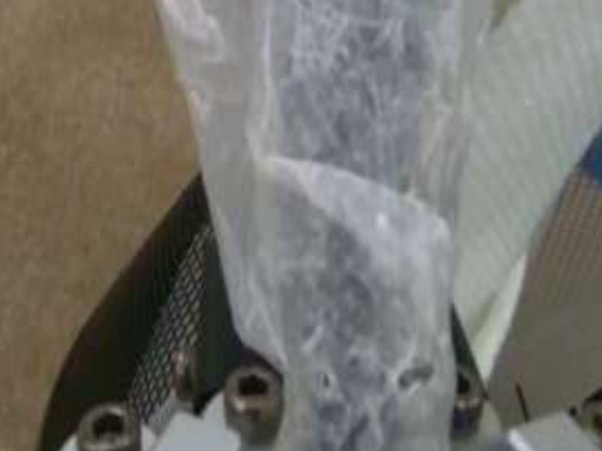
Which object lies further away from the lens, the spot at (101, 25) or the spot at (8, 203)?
The spot at (101, 25)
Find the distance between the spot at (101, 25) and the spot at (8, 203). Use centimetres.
10.8cm
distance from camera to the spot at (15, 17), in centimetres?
41.5cm
